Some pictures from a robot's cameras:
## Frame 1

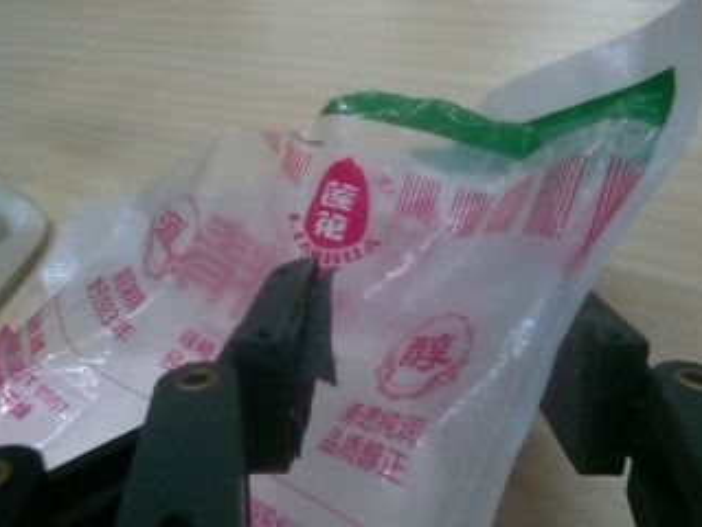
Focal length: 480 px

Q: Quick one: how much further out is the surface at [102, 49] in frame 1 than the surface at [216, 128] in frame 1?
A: 8.0 cm
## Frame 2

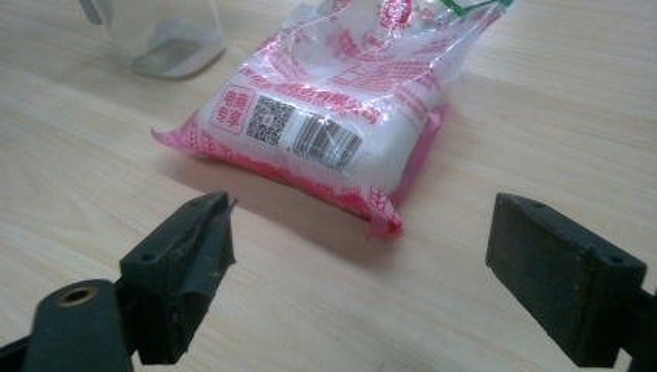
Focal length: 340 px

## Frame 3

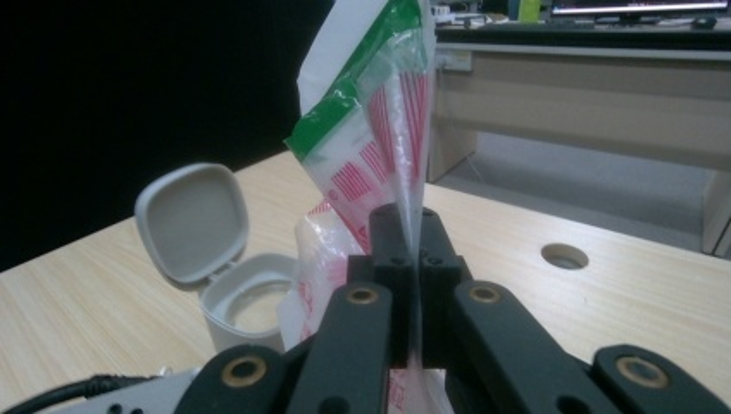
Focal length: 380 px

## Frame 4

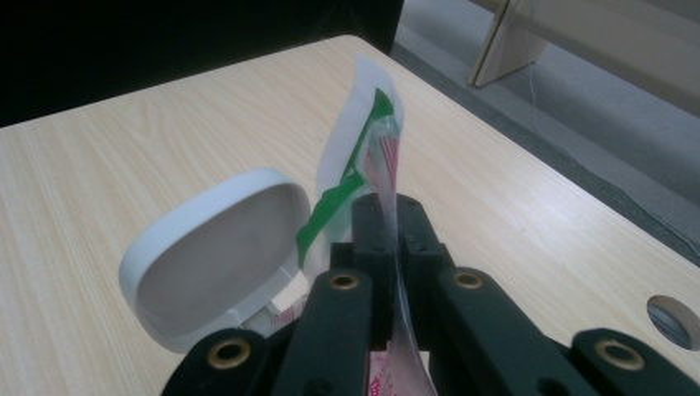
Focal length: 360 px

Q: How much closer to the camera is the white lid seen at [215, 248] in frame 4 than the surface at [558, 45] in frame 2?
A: 16.3 cm
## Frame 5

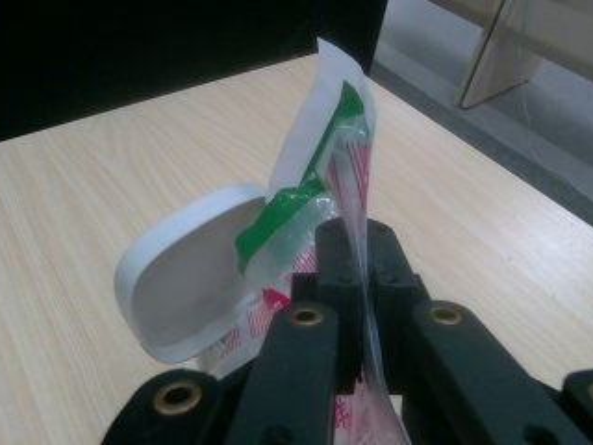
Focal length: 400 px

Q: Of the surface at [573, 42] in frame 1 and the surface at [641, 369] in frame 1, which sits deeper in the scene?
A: The surface at [573, 42] in frame 1
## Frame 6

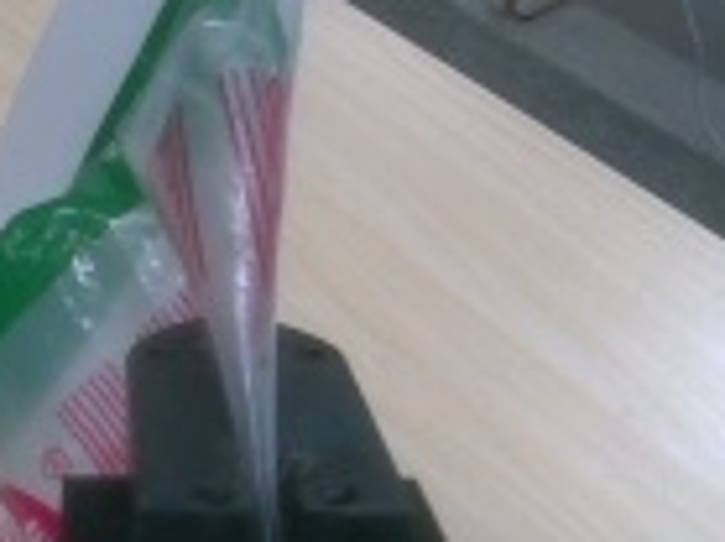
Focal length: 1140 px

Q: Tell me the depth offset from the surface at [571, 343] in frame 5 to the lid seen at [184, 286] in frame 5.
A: -15.9 cm
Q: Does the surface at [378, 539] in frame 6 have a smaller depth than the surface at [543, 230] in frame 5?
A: Yes
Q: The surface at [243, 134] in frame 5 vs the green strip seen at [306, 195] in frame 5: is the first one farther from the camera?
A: Yes
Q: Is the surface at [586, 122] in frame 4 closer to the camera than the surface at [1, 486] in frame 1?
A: No
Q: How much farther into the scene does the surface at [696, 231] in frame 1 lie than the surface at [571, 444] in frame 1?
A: 6.0 cm
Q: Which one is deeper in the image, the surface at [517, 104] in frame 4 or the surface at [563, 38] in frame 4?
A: The surface at [517, 104] in frame 4
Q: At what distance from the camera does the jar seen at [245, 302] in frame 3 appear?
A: 27.9 cm
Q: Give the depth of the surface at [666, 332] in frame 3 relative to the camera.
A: 32.6 cm
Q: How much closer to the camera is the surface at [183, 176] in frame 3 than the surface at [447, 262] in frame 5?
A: 12.0 cm
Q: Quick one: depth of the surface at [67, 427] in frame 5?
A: 25.4 cm
